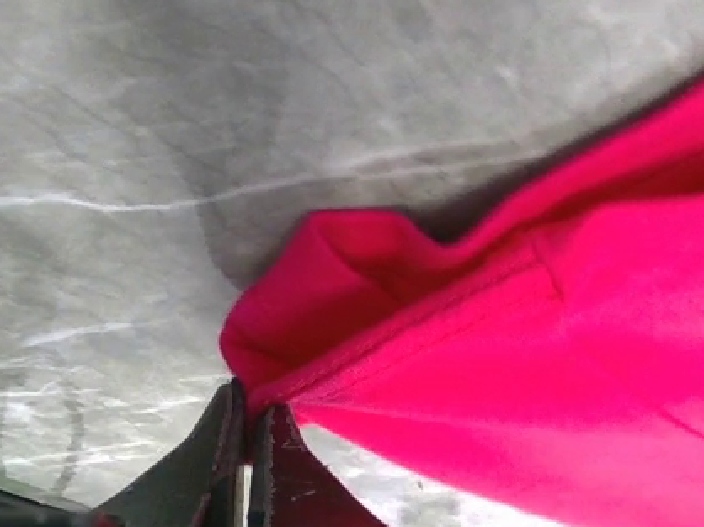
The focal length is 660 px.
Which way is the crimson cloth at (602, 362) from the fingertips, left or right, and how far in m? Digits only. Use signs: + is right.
+0.091
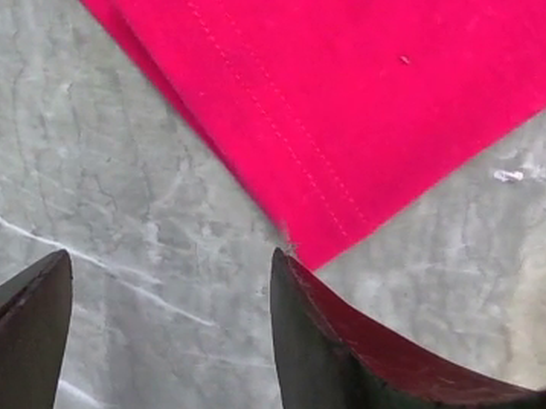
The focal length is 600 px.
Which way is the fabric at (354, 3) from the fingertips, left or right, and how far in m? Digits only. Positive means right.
+0.048
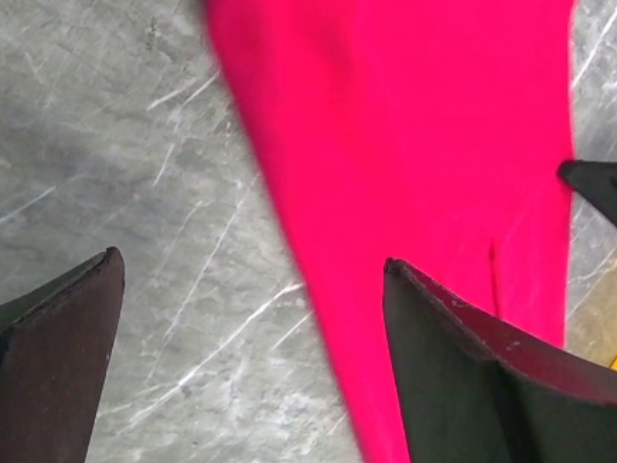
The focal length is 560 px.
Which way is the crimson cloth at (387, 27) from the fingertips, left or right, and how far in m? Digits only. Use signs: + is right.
+0.060
